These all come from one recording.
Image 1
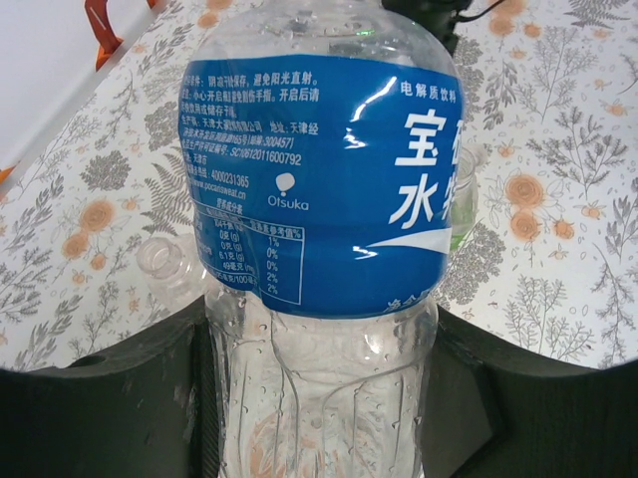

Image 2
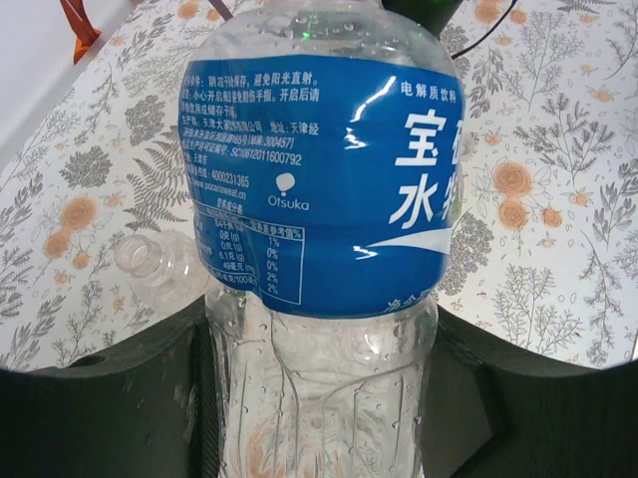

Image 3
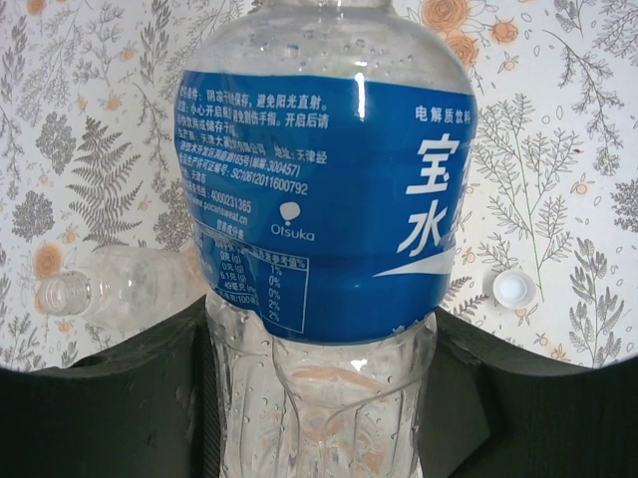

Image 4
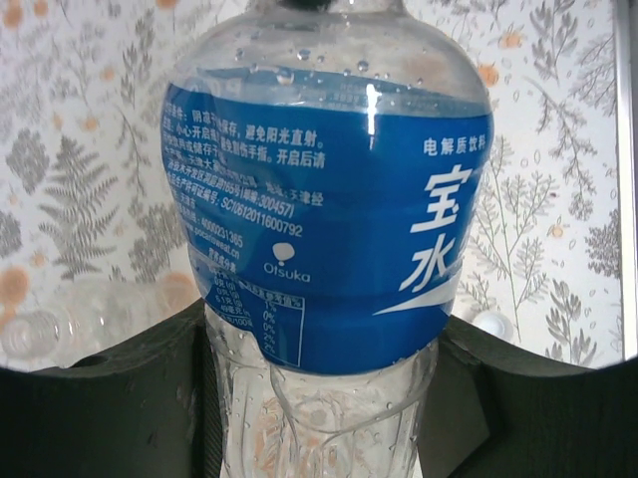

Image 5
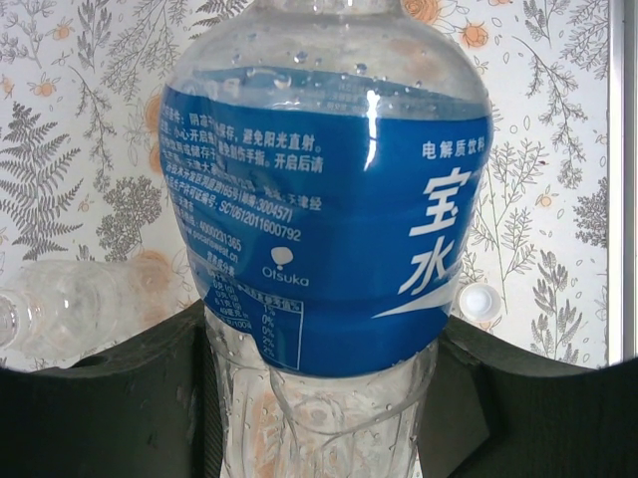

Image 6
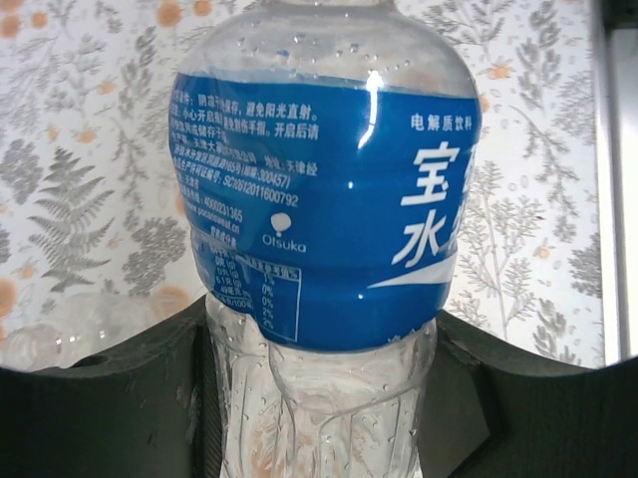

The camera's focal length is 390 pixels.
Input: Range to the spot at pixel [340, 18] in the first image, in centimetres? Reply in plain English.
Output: Roughly 7.2cm from the viewpoint.
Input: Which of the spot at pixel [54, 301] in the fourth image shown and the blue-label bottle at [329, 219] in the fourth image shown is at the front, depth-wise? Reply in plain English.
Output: It's the blue-label bottle at [329, 219] in the fourth image shown.
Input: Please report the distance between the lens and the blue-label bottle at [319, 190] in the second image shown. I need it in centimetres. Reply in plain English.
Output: About 6.6cm.
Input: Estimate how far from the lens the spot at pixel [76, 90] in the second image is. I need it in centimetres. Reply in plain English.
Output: Depth: 50.7cm.
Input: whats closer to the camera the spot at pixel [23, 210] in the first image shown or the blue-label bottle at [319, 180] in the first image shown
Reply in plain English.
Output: The blue-label bottle at [319, 180] in the first image shown, I think.
